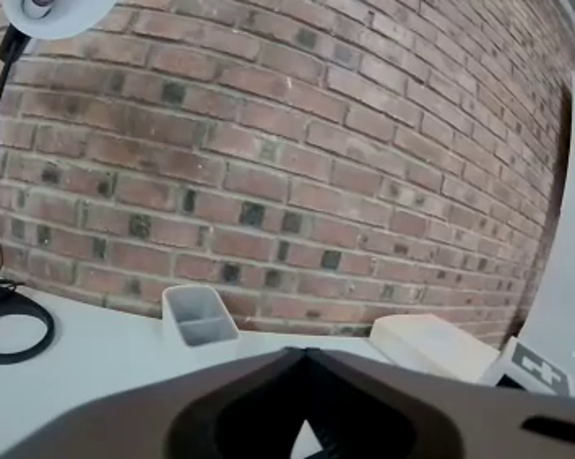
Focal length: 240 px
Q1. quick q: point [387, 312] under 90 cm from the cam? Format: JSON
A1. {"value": true}

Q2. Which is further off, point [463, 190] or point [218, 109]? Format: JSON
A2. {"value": "point [463, 190]"}

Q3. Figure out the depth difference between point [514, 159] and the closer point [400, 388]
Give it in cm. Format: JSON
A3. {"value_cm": 52.3}

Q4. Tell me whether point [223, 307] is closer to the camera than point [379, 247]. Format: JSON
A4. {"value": true}

